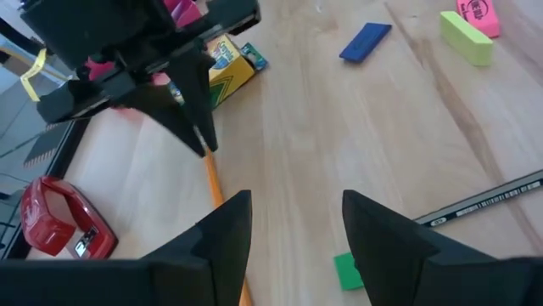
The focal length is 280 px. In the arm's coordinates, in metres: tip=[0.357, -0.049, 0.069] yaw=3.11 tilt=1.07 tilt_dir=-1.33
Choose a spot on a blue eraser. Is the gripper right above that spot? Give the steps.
Blue eraser: pixel (368, 37)
Where the gripper would land: (343, 252)
Gap right in the image ≈ 0.054 m
Gap up in the image ≈ 0.173 m
Image right, in the arm's axes = (cos(yaw), sin(yaw)) = (cos(3.11), sin(3.11)) = (-1.000, 0.032)
Image up, in the arm's axes = (-sin(yaw), cos(yaw)) = (-0.032, -1.000)
Move = gap right · image right + gap up · image up = 0.054 · (-1.000, 0.032) + 0.173 · (-0.032, -1.000) = (-0.060, -0.171) m
New position = tip + move = (0.357, -0.049) + (-0.060, -0.171) = (0.297, -0.220) m
Length of the move = √((-0.060)² + (-0.171)²) = 0.181 m
Lined up (within 0.02 m)? 0.181 ≥ 0.02, so no
